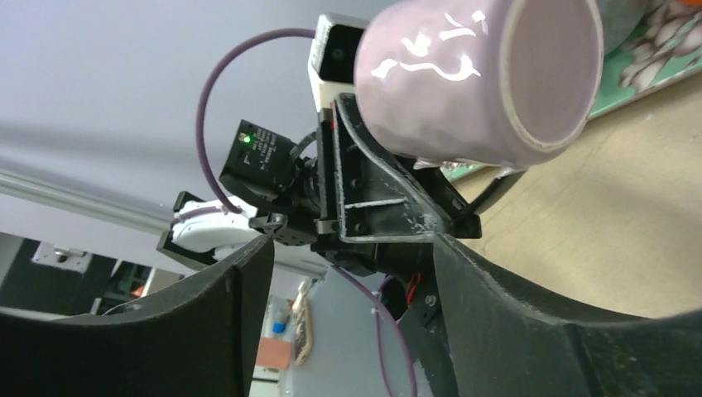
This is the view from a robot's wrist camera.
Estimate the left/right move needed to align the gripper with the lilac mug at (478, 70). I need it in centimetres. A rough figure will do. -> I'd say 4 cm to the right.
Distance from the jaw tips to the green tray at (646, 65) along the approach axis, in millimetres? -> 197 mm in the pointing direction.
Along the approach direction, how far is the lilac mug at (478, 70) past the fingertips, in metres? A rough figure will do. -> 0.04 m from the fingertips.
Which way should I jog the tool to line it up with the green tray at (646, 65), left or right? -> The green tray at (646, 65)? right.
